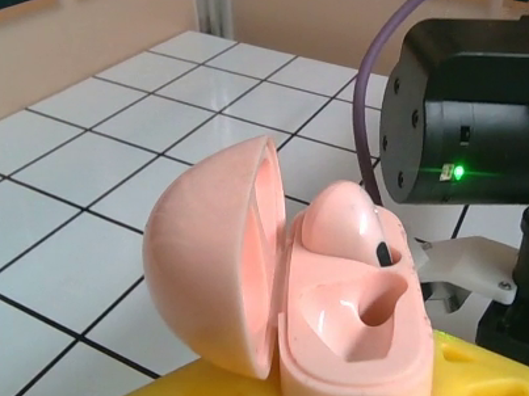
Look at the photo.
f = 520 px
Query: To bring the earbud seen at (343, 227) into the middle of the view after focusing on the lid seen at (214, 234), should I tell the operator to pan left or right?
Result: right
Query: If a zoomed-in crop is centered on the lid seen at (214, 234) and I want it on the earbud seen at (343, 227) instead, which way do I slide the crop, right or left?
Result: right
